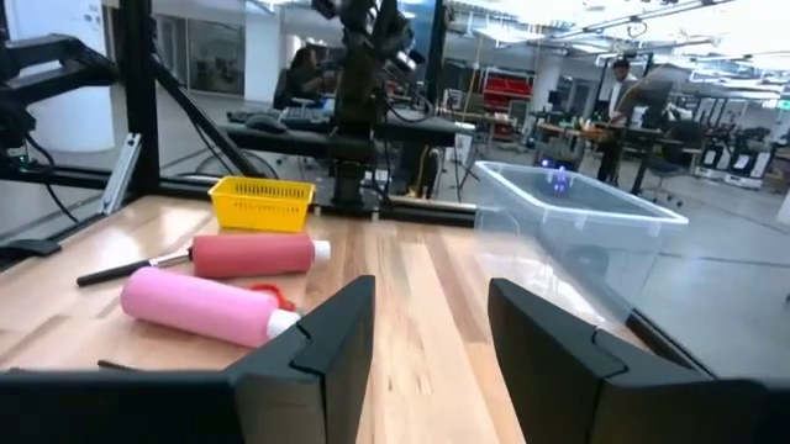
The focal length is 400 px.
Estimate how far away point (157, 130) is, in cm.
68.9
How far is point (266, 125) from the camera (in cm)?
76.3
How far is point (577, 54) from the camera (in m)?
4.480
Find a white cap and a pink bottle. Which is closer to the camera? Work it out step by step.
White cap: at (322, 247), depth ≈ 52.7 cm
Pink bottle: at (224, 312), depth ≈ 35.6 cm
Depths: 35.6 < 52.7
Closer: pink bottle
